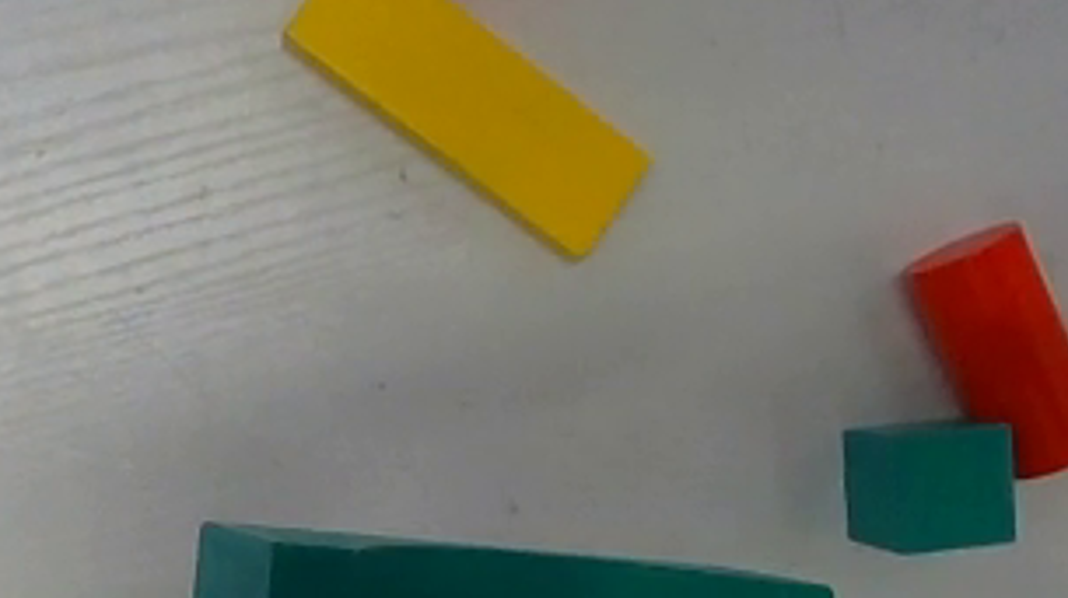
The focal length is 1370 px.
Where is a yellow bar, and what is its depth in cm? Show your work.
Position in the image: (379, 33)
Opposite edges: (428, 147), (507, 45)
Size in the image = √((507 − 428)² + (147 − 45)²) = 129 px
Actual size ≈ 2.5 cm
Depth = focal length × actual size ÷ size in the image = 1370 × 2.5 ÷ 129 = 26.6 cm
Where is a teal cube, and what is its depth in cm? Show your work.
Position in the image: (926, 487)
Opposite edges: (845, 494), (1013, 482)
Size in the image = √((1013 − 845)² + (494 − 482)²) = 168 px
Actual size ≈ 3.3 cm
Depth = focal length × actual size ÷ size in the image = 1370 × 3.3 ÷ 168 = 26.9 cm
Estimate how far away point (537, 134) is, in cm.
27.2
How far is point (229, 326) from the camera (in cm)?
28.4
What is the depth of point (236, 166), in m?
0.280
